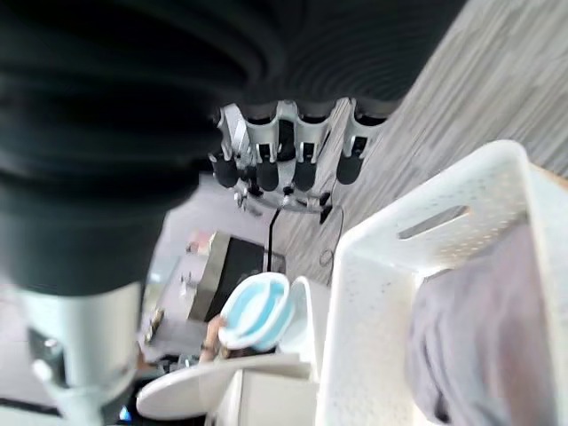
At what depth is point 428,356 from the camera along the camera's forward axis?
29.3 cm

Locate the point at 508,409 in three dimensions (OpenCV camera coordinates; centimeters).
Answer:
(16.1, 12.5, 18.8)

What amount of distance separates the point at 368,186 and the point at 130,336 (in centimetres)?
121.7

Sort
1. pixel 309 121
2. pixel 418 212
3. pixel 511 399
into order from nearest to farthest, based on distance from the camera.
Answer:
pixel 309 121 < pixel 511 399 < pixel 418 212

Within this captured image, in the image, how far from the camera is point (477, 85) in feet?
2.682

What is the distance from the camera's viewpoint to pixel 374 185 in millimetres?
1153

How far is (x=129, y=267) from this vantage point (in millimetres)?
71

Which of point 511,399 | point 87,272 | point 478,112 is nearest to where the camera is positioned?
point 87,272

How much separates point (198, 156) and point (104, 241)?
0.028m

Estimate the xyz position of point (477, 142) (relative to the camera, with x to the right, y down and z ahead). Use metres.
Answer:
(0.557, -0.228, 0.761)

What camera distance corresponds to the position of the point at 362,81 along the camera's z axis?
0.212 ft

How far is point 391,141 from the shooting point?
1.141 m

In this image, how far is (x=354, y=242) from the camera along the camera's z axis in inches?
13.38

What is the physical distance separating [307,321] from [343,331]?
0.461 meters

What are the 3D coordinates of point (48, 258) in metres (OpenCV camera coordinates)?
(-0.049, 0.007, 0.061)

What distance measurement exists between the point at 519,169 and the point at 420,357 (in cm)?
21.6

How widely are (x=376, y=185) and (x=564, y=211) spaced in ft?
3.293

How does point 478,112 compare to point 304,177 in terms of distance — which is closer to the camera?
point 304,177

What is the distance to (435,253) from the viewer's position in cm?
30.9

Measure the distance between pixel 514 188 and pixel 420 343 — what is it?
0.188 m

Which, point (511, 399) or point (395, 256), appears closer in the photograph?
point (511, 399)

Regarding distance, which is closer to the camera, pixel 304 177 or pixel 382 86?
pixel 382 86

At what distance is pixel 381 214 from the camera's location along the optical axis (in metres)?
0.295
